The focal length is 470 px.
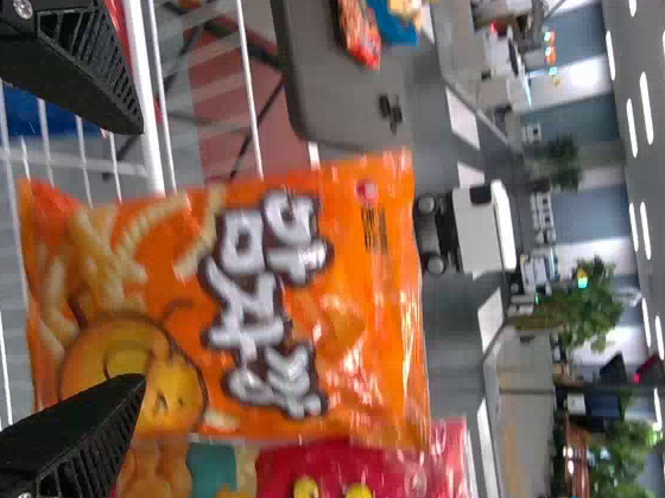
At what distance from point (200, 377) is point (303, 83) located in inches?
31.91

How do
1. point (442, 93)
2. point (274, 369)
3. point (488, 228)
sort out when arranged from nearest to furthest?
point (274, 369) < point (488, 228) < point (442, 93)

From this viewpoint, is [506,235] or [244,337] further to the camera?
[506,235]

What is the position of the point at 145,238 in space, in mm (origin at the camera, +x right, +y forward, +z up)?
(-99, 246, 5)

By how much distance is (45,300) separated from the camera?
250 mm

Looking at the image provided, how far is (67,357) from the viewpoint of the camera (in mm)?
246

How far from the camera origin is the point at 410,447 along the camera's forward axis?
253 millimetres

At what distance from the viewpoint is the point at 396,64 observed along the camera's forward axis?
4.887 ft

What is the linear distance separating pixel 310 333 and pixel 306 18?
93.2cm

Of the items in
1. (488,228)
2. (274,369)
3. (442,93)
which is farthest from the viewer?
(442,93)

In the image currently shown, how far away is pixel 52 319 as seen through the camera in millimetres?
249

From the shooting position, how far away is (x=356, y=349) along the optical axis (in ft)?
0.81

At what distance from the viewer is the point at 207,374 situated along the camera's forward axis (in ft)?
0.80

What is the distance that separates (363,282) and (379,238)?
0.088ft

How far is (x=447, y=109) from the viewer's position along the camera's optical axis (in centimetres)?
546.0

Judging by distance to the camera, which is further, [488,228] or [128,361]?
[488,228]

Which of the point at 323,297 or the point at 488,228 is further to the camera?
the point at 488,228

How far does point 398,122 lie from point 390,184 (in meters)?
1.22

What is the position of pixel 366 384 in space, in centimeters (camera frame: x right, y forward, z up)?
(1.8, 24.6, -7.2)

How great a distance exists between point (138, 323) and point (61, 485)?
0.440 feet

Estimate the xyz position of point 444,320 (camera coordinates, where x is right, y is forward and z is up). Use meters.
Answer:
(1.049, 4.378, -0.675)

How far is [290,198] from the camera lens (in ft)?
0.83

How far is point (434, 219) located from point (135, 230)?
3.85 metres
